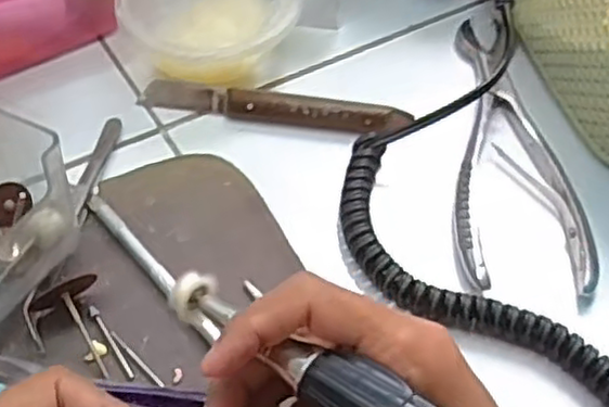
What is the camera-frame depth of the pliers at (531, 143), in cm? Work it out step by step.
Edge pixels: (472, 17), (472, 288)
True size across the line of sight ~ 14.6 cm
Apparent size = 288 - 17 = 271 px
Focal length ~ 740 px
Distance = focal length * true size / apparent size = 740 * 14.6 / 271 = 39.9 cm
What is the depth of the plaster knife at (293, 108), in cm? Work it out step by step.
Edge pixels: (144, 90), (407, 125)
True size across the line of sight ~ 14.9 cm
Apparent size = sqrt((407 - 144)**2 + (125 - 90)**2) = 265 px
Distance = focal length * true size / apparent size = 740 * 14.9 / 265 = 41.6 cm
